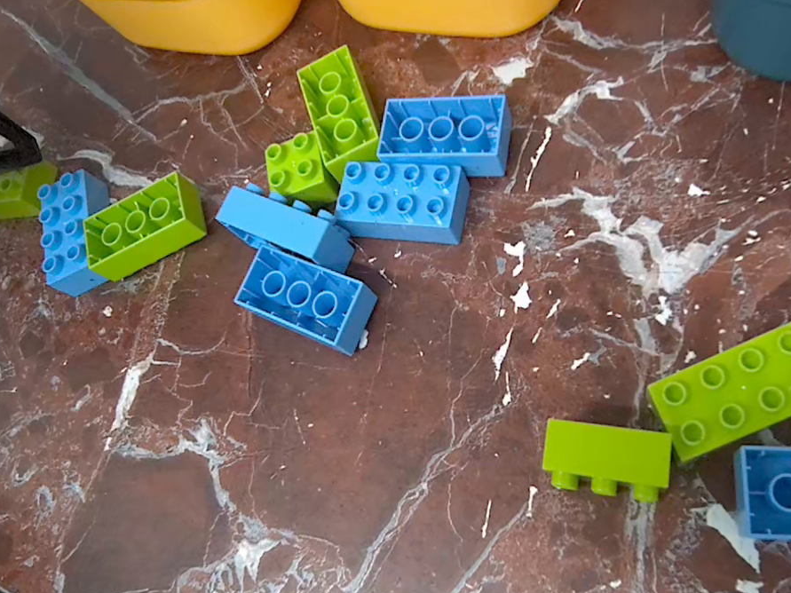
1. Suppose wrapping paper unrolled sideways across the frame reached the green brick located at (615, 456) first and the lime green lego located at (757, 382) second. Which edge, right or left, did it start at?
left
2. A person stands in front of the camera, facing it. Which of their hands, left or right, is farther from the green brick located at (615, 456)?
right
